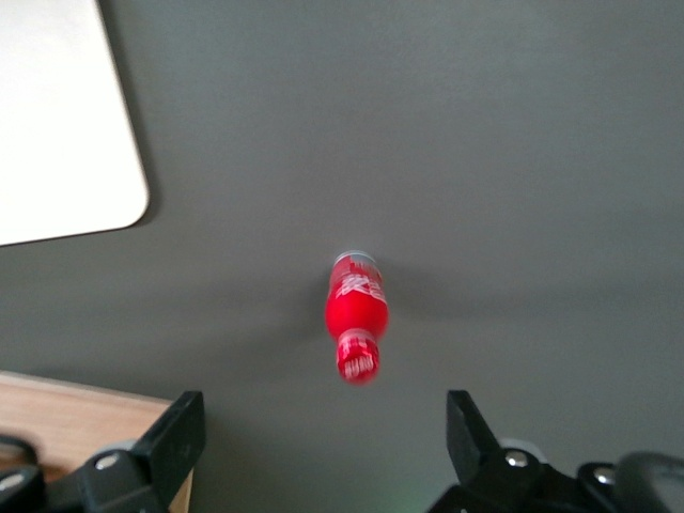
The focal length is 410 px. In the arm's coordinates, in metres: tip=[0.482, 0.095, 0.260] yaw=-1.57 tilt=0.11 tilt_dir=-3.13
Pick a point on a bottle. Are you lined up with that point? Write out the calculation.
Bottle: at (357, 315)
Spot straight below the gripper: (337, 245)
Error right in the image ≈ 0.017 m
Error up in the image ≈ -0.023 m
Image right, in the arm's axes = (cos(yaw), sin(yaw)) = (cos(-1.57), sin(-1.57)) = (0.001, -1.000)
Image up, in the arm's axes = (-sin(yaw), cos(yaw)) = (1.000, 0.001)
Move = error right × image right + error up × image up = 0.017 × (0.001, -1.000) + (-0.023) × (1.000, 0.001) = (-0.023, -0.017) m
Goal = tip + move = (0.482, 0.095) + (-0.023, -0.017) = (0.459, 0.078) m
Length of the move = √((-0.023)² + (-0.017)²) = 0.029 m
Lined up (within 0.02 m)? 0.029 ≥ 0.02, so no
